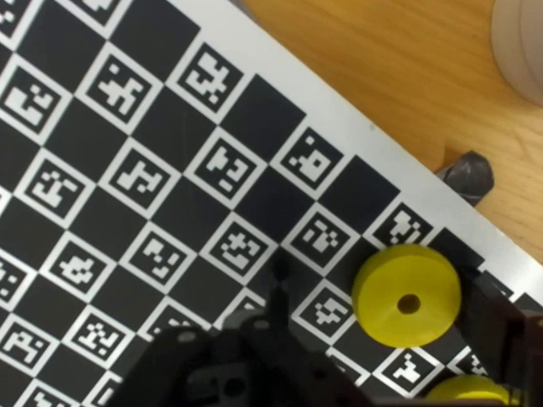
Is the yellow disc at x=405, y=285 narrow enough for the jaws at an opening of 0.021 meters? No.
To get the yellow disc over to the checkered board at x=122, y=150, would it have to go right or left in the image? left
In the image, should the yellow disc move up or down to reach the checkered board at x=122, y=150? up
